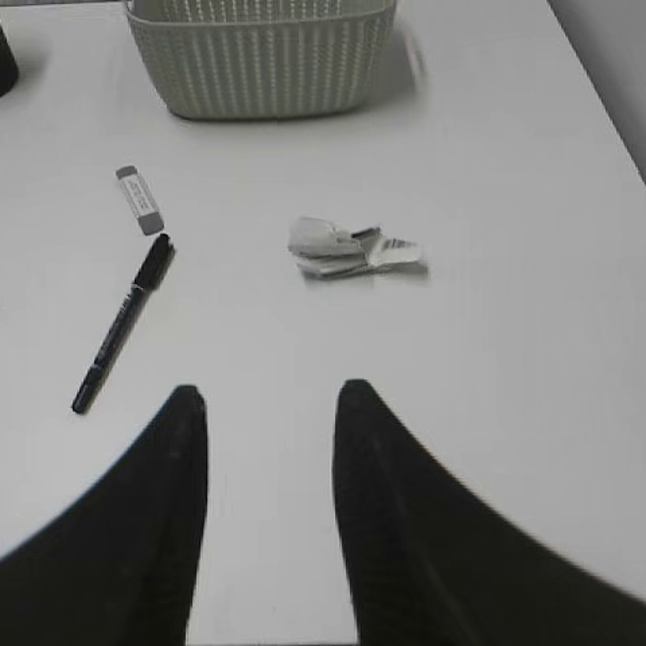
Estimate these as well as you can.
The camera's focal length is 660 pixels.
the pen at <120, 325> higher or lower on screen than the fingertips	higher
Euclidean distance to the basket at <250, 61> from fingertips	0.40 m
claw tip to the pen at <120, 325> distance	0.29 m
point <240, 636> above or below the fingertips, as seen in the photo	below
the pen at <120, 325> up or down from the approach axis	down
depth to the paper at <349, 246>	0.41 m
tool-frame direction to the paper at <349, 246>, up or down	down
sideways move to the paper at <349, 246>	0.05 m to the right
